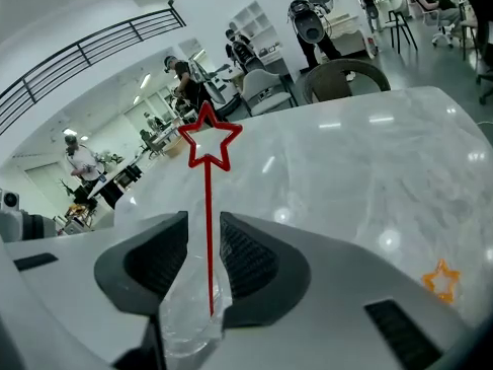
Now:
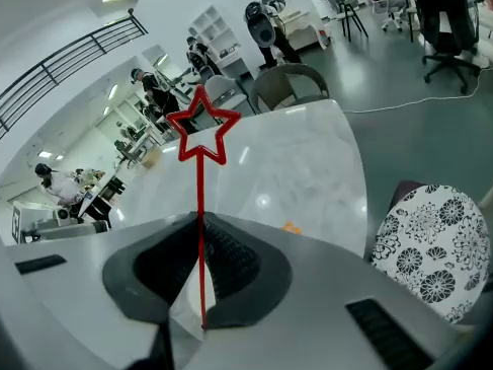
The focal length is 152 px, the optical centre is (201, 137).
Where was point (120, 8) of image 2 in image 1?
[161, 0]
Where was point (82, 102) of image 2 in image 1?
[113, 87]
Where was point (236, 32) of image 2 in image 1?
[278, 31]
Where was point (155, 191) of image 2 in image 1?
[177, 186]
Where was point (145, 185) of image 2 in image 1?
[166, 175]
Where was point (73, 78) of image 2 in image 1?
[107, 61]
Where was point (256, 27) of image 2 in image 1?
[302, 25]
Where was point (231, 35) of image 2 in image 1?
[273, 34]
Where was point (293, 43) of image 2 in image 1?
[338, 48]
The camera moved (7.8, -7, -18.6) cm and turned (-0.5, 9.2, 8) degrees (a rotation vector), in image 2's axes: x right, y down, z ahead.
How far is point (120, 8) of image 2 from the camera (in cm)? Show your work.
Same point in image 1: (161, 0)
Lens distortion: too large to triangulate
Estimated depth ≈ 372.9 cm
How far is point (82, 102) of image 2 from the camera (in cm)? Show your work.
Same point in image 1: (113, 87)
Lens distortion: too large to triangulate
Estimated depth ≈ 348.8 cm
